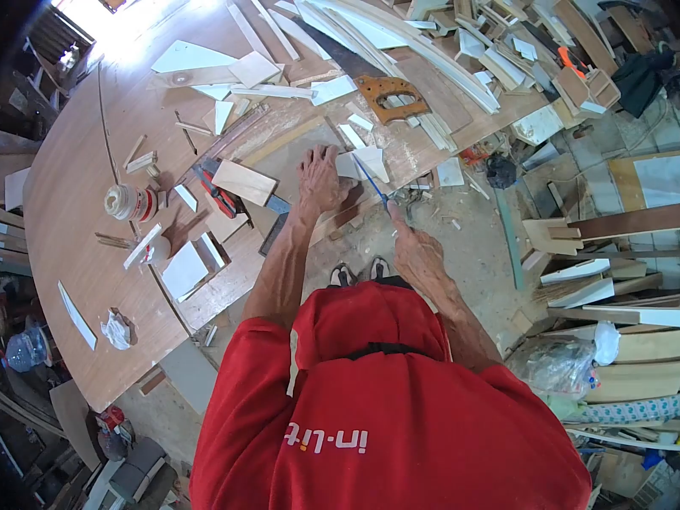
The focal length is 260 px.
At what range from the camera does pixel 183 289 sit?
1.625 ft

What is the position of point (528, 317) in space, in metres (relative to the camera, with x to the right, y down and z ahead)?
(1.234, 0.406, 1.358)

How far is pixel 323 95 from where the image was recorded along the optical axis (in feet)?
1.676

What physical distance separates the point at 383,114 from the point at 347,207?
0.221 metres

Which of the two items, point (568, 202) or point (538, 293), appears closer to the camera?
point (568, 202)

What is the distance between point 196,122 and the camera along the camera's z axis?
20.16 inches

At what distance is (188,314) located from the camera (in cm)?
53.6

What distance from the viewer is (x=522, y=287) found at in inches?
52.80

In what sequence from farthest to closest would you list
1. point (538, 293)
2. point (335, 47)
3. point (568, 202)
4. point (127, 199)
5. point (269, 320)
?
point (538, 293)
point (568, 202)
point (335, 47)
point (127, 199)
point (269, 320)

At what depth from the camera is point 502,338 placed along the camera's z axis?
4.474ft

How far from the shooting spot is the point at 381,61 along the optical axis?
0.488m

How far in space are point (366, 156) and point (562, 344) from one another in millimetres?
1609

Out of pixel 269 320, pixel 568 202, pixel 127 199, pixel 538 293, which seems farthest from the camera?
pixel 538 293

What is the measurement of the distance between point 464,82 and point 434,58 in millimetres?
98

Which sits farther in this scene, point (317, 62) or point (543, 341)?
point (543, 341)

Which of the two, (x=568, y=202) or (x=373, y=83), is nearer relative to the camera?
(x=373, y=83)

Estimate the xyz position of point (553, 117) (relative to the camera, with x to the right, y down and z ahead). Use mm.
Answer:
(657, -446, 526)

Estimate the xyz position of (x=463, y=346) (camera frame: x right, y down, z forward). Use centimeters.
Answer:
(18.6, 13.8, 34.6)

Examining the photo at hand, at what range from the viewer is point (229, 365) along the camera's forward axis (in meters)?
0.264

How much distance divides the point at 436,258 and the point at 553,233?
1.250 metres

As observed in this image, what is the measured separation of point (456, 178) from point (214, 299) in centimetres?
124.9

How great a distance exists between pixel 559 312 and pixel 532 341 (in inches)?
11.65

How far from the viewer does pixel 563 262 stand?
118.0cm
